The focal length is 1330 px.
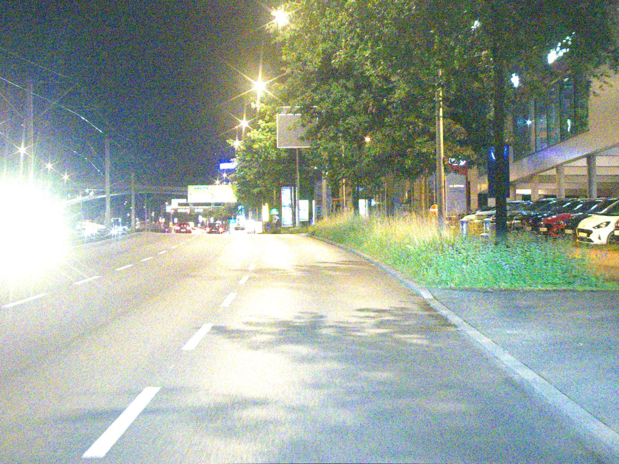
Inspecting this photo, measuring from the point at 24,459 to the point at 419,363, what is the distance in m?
5.59

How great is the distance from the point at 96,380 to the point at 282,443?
3.49 metres

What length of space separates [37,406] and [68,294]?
1271 cm

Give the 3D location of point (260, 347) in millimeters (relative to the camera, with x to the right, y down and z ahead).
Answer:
(-533, 1245, 14408)

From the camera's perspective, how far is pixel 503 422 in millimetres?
9483

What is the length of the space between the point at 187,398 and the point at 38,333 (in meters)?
5.61

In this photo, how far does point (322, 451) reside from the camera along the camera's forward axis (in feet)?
27.6

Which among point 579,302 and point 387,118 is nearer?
point 579,302

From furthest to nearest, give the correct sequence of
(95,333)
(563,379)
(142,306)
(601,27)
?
1. (601,27)
2. (142,306)
3. (95,333)
4. (563,379)

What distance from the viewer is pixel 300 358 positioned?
13237 millimetres

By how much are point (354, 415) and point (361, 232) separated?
141 feet

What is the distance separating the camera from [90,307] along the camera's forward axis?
65.2 ft

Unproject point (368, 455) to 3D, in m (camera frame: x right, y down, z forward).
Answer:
(0.36, 1.37, 8.20)

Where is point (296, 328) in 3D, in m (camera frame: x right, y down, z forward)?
(-0.17, 1.21, 16.73)

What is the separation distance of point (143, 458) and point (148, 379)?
3684 millimetres

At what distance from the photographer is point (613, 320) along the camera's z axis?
1589 centimetres

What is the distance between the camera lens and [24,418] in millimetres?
9592

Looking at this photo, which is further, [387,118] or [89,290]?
[387,118]

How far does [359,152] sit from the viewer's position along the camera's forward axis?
193ft

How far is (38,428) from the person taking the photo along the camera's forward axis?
30.2ft

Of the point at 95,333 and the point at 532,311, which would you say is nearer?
the point at 95,333

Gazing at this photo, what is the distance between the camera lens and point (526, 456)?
8165mm

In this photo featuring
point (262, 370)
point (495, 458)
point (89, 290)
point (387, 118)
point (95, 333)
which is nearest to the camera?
point (495, 458)
